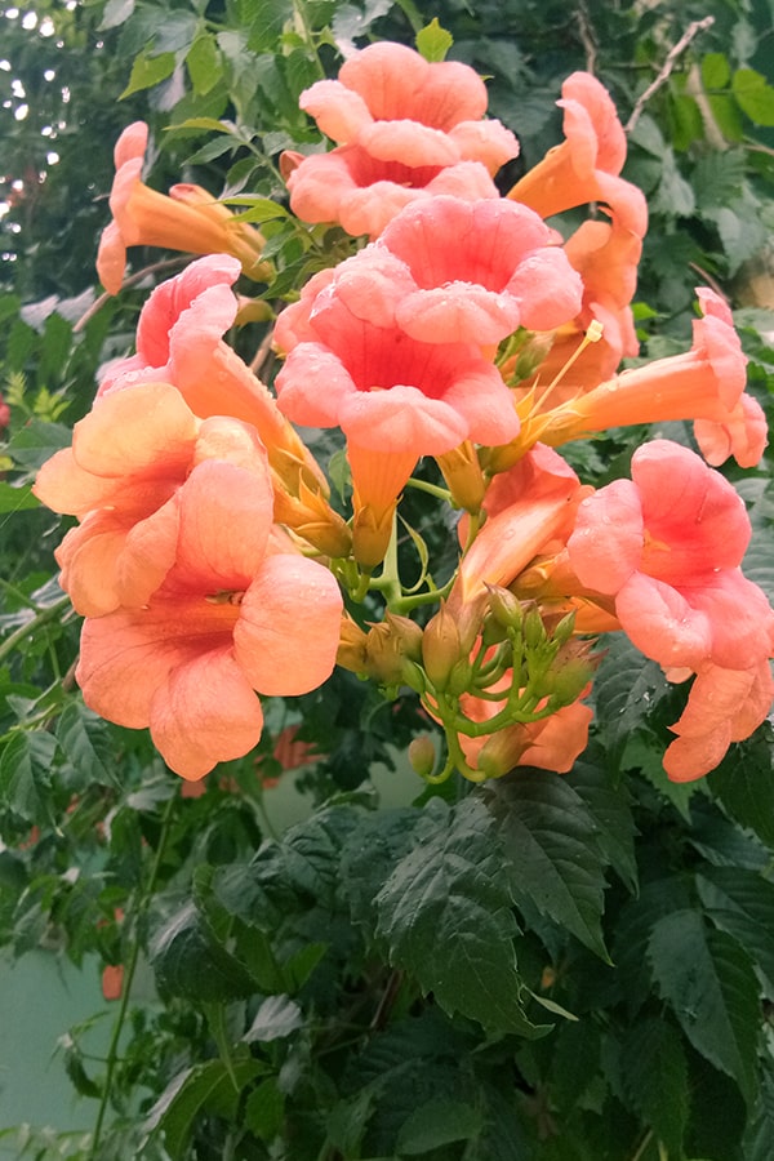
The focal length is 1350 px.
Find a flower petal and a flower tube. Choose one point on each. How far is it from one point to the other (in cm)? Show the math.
Flower petal: pixel (289, 626), depth ≈ 28.3 cm
Flower tube: pixel (167, 218), depth ≈ 45.8 cm
Difference across the image ≈ 14.3 cm
Depth difference = 45.8 - 28.3 = 17.5 cm
Distance = sqrt(difference across the image^2 + depth difference^2) = sqrt(14.3^2 + 17.5^2) = 22.6 cm
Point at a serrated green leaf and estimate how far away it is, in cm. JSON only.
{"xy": [458, 920], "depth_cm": 34.2}
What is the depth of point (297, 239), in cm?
43.7
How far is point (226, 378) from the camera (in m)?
0.33
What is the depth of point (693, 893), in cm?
43.4
